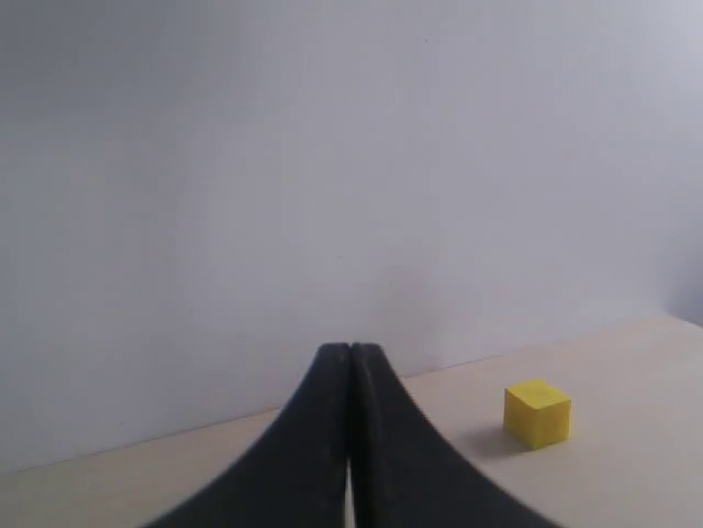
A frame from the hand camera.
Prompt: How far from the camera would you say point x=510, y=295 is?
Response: about 91.8 cm

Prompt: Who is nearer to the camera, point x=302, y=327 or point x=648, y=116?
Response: point x=302, y=327

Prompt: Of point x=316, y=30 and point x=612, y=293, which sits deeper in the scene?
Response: point x=612, y=293

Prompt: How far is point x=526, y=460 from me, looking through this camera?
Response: about 67.7 cm

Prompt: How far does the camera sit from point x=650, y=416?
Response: about 75.7 cm

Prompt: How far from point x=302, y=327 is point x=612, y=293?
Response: about 59.4 cm

